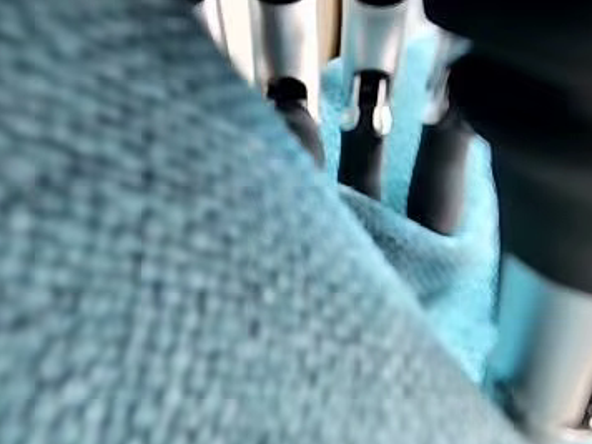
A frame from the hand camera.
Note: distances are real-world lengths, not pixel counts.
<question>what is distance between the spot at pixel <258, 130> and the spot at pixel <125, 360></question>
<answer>Approx. 1.1 inches</answer>
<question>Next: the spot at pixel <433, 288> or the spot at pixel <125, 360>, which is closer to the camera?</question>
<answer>The spot at pixel <125, 360></answer>
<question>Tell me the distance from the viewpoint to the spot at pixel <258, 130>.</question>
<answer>Approx. 2.5 inches</answer>
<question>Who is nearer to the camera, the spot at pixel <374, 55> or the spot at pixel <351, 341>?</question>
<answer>The spot at pixel <351, 341></answer>
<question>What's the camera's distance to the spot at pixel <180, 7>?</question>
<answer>Approx. 2.4 inches</answer>
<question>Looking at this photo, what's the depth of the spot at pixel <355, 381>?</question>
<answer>Approx. 2.7 inches</answer>
